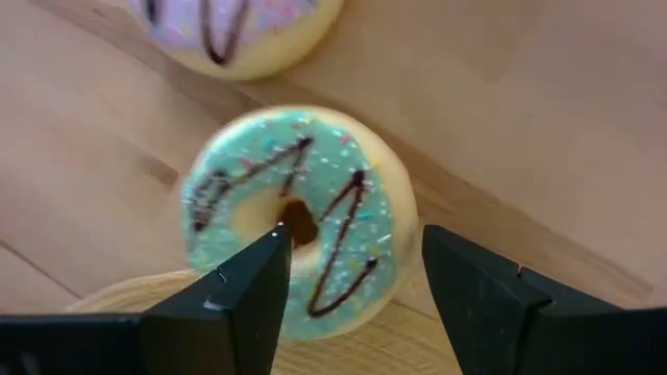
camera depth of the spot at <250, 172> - 4.4 inches
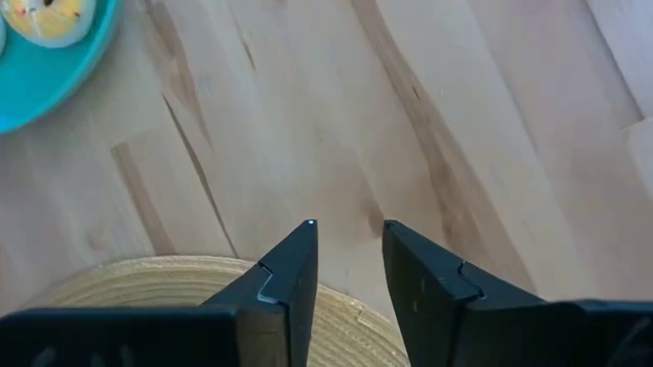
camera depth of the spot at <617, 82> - 6.8 inches
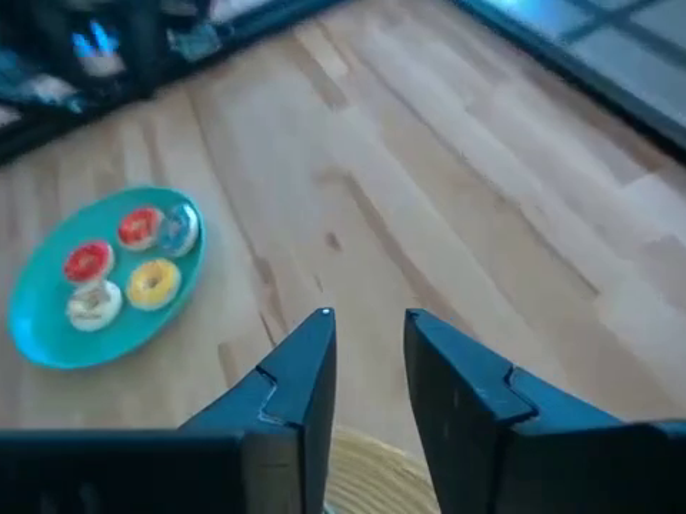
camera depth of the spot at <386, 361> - 13.5 inches
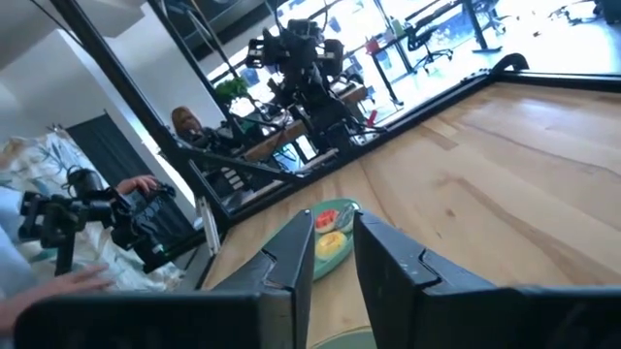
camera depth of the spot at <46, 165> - 100.3 inches
